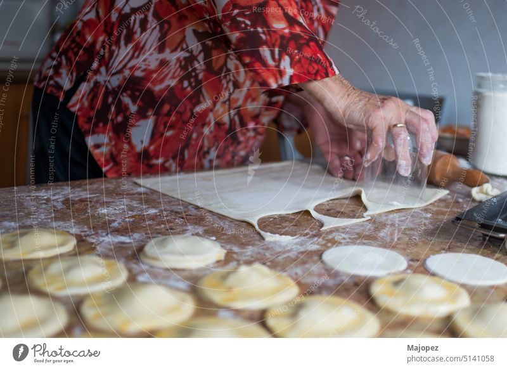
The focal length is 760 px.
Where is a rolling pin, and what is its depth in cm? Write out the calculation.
Location: (453, 172)
Opposite edges: (430, 166), (488, 181)
Size in pixels = sqrt((488 - 430)^2 + (181 - 166)^2) = 60 px
Real size: about 9.0 cm
Distance = focal length * real size / size in pixels = 760 * 9.0 / 60 = 114.0 cm
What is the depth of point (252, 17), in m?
0.99
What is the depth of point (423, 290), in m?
0.78
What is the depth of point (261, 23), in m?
0.99
